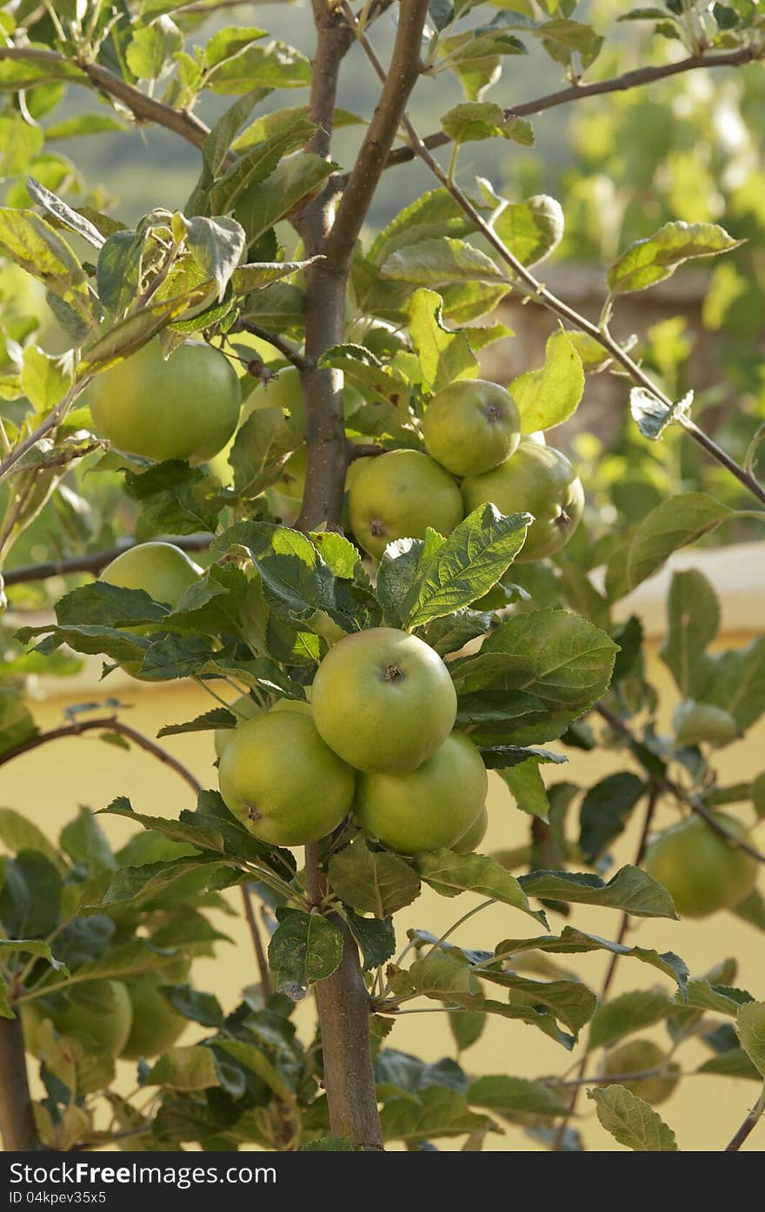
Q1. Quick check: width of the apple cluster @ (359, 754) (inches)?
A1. 4.2

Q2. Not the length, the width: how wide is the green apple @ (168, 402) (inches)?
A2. 2.7

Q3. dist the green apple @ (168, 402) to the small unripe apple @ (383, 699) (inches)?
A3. 8.2

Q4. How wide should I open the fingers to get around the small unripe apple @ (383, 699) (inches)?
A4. 2.3

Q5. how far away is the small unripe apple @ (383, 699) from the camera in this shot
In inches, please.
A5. 32.7

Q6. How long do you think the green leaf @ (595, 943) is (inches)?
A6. 3.3

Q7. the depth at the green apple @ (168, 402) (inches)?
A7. 37.8

